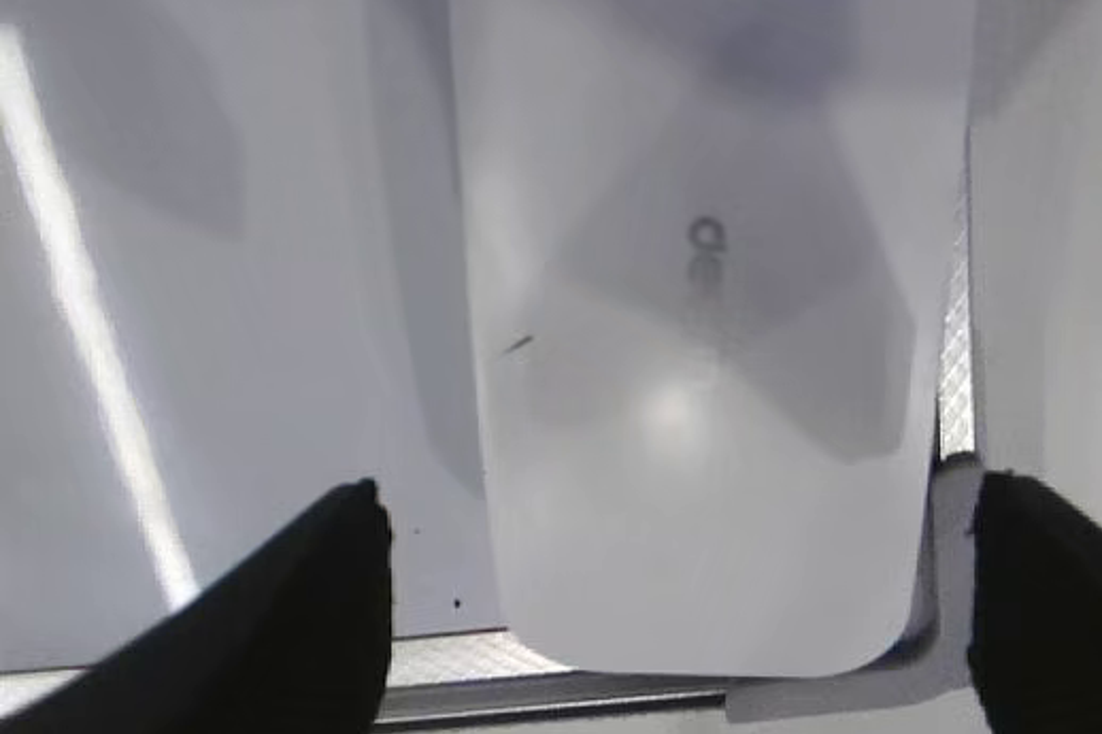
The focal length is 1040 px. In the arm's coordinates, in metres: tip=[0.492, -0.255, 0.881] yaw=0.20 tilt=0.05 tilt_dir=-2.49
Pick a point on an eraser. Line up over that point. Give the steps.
Eraser: pixel (703, 324)
Spot straight below the gripper: (679, 441)
Gap right in the image ≈ 0.003 m
Gap up in the image ≈ 0.017 m
Image right, in the arm's axes = (cos(yaw), sin(yaw)) = (cos(0.20), sin(0.20)) = (0.980, 0.199)
Image up, in the arm's axes = (-sin(yaw), cos(yaw)) = (-0.199, 0.980)
Move = gap right × image right + gap up × image up = 0.003 × (0.980, 0.199) + 0.017 × (-0.199, 0.980) = (0.000, 0.017) m
New position = tip + move = (0.492, -0.255) + (0.000, 0.017) = (0.492, -0.238) m
Distance to move = √(0.000² + 0.017²) = 0.017 m
Lined up already (within 0.02 m)? 0.017 < 0.02, so yes
